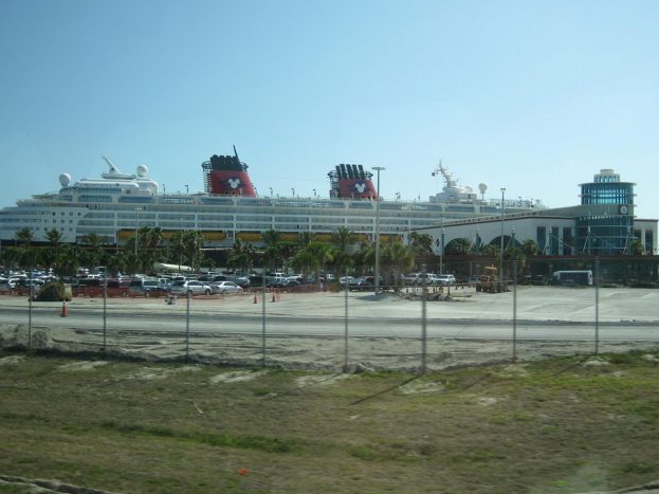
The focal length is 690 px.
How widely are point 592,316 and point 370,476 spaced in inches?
871

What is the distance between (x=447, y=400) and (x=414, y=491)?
4.51 m

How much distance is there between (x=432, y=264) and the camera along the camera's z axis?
7236cm

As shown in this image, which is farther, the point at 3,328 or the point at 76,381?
the point at 3,328

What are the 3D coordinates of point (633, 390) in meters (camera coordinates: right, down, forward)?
(5.41, 2.56, 12.37)

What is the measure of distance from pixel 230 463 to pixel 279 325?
14.5 meters

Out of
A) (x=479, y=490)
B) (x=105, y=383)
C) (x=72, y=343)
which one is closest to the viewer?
(x=479, y=490)

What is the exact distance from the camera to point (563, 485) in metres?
7.98

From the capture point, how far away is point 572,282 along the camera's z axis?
4964 cm

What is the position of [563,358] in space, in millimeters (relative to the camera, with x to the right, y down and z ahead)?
(5300, 2520, 15712)

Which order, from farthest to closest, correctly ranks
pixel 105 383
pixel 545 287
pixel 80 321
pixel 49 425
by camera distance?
pixel 545 287 > pixel 80 321 > pixel 105 383 > pixel 49 425

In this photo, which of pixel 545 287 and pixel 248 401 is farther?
pixel 545 287

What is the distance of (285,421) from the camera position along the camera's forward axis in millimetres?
11308

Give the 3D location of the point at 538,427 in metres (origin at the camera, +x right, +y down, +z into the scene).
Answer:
(3.14, 2.72, 10.41)

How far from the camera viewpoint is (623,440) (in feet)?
31.9

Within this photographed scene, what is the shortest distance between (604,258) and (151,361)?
85.0 feet

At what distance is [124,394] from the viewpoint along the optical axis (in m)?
13.6

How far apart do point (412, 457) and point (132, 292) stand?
4165 centimetres

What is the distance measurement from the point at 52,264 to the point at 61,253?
1.62 metres

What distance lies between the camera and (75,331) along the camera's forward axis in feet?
68.2

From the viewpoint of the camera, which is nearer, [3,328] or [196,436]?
[196,436]

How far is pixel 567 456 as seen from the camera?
9123 mm

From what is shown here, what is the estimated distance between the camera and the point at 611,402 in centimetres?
1164
